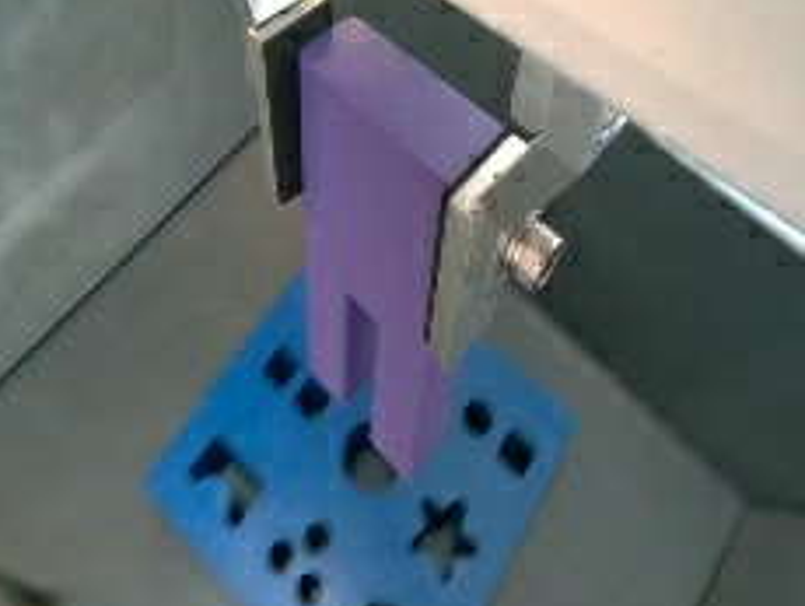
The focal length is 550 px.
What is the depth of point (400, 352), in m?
0.15
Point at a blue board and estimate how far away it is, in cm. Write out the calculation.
Pixel: (372, 590)
Endpoints: (184, 428), (491, 589)
Size in pixels = sqrt((491 - 184)^2 + (589 - 428)^2) = 347 px
Actual size: about 23.6 cm
Depth = focal length * actual size / size in pixels = 550 * 23.6 / 347 = 37.4 cm
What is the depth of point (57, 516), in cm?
44.2
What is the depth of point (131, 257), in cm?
52.6
